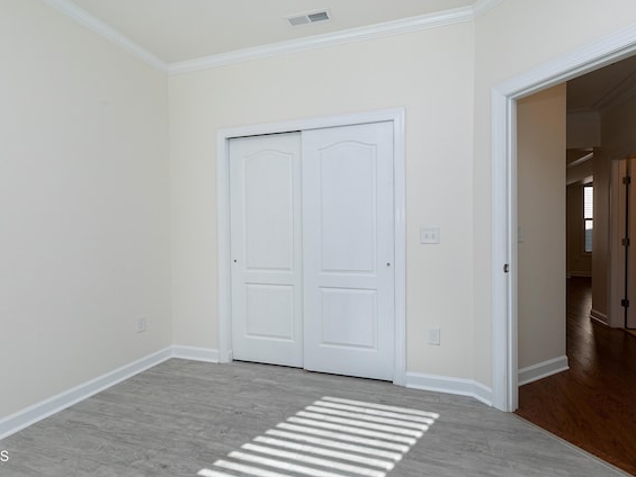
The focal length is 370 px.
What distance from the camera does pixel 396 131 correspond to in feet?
9.19

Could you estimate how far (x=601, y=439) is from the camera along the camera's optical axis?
2053mm

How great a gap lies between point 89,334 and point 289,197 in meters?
1.86

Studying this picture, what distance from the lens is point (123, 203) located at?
3122 mm

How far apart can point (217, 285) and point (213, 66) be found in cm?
199

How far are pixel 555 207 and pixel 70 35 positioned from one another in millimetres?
3928

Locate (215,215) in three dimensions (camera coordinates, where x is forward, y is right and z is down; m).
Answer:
(3.44, -0.94, -0.21)

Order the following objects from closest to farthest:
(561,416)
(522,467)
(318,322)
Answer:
(522,467) → (561,416) → (318,322)

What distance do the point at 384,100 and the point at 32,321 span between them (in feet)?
9.38

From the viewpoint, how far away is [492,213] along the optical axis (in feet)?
8.00

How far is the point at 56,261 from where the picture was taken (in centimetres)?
259

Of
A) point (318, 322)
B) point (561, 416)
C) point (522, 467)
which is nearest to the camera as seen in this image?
point (522, 467)

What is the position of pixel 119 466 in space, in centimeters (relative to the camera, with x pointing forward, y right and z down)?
(194, -101, 117)

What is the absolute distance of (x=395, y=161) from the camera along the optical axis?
282 centimetres

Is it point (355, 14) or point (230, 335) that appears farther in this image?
point (230, 335)

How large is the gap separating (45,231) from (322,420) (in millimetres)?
2191

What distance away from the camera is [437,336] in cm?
276

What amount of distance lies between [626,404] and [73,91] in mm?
4445

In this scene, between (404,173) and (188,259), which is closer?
(404,173)

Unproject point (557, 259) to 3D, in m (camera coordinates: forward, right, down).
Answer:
(3.03, 2.02, 0.18)

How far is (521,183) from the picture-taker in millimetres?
2891

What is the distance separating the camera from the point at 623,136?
4.14 metres
